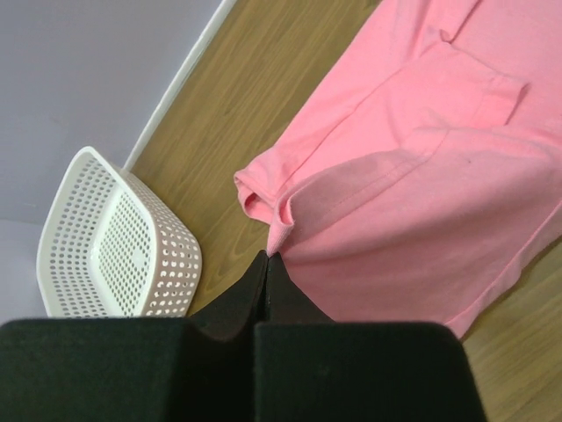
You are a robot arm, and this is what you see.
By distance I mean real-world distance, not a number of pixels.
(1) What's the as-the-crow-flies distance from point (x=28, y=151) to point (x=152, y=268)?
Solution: Approximately 38.6 cm.
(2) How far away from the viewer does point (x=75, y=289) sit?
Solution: Approximately 55.5 cm.
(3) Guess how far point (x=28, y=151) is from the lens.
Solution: Approximately 55.7 cm.
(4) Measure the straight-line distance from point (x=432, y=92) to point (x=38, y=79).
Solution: Approximately 53.9 cm.
